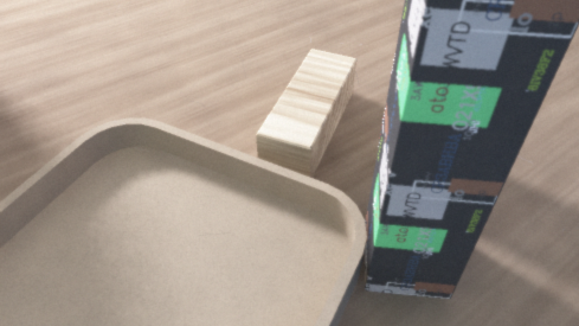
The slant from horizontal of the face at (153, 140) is 90°.
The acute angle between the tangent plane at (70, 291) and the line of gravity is 90°.
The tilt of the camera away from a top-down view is 44°.
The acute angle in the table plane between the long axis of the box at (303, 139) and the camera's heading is 21°.
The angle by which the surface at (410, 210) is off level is 90°.
